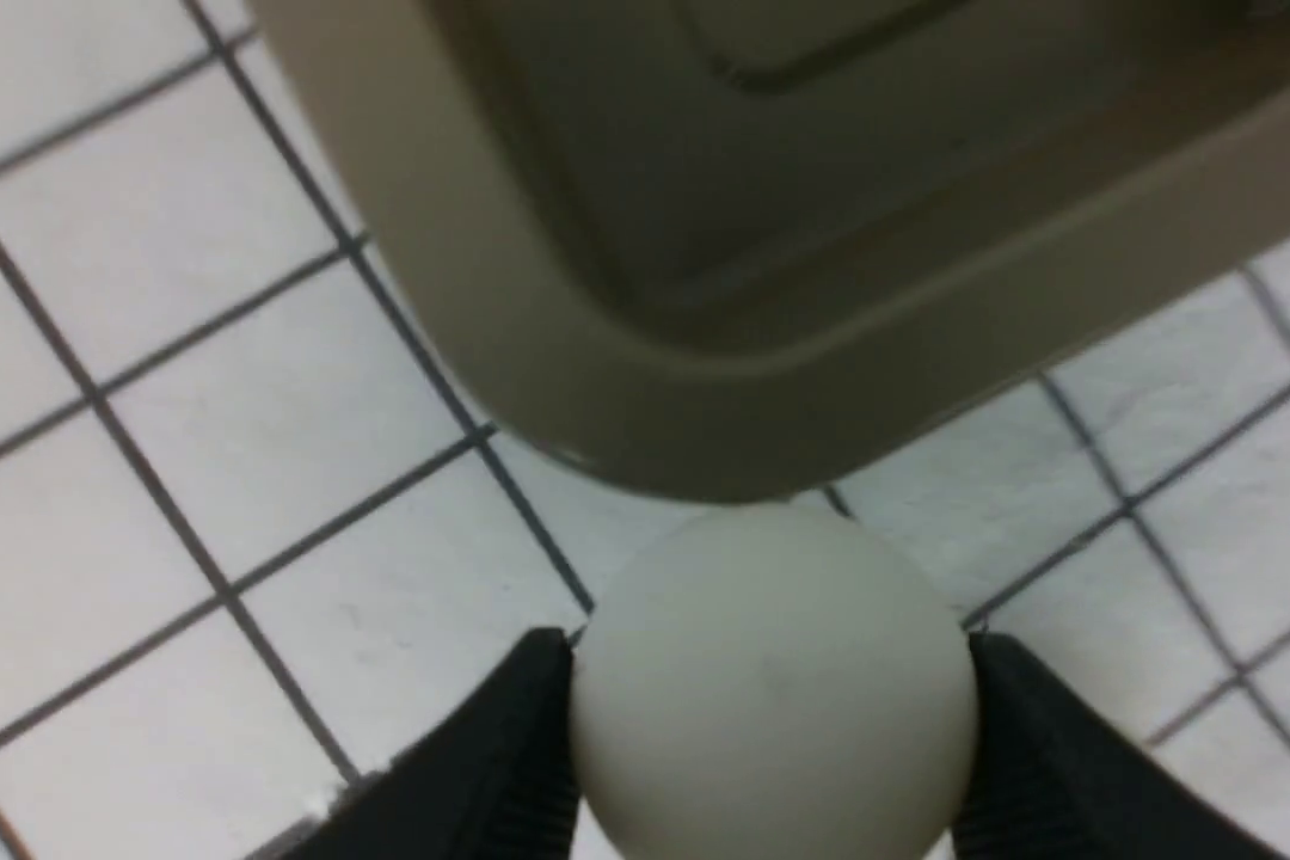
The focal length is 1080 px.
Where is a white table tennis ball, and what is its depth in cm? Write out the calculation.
Position in the image: (774, 706)
Edges: (572, 683), (974, 683)
Span in the image = 974 - 572 = 402 px
Physical span: about 3.7 cm
Depth = focal length * physical span / span in the image = 1080 * 3.7 / 402 = 9.9 cm
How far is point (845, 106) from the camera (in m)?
0.184
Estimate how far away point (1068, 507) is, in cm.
18.9
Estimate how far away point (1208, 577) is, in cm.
19.3
